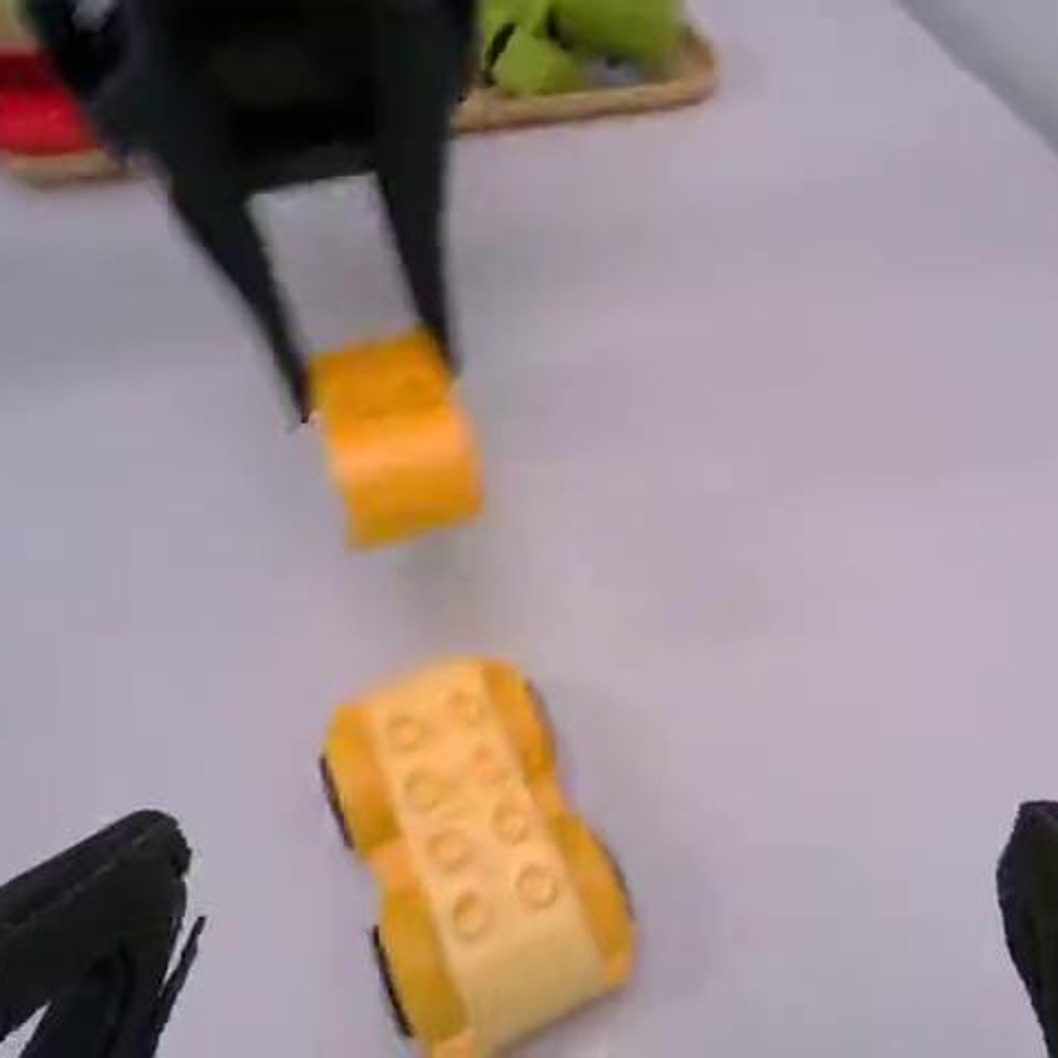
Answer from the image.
Width across the block at (395, 441), please. [cm]
=> 3.2 cm
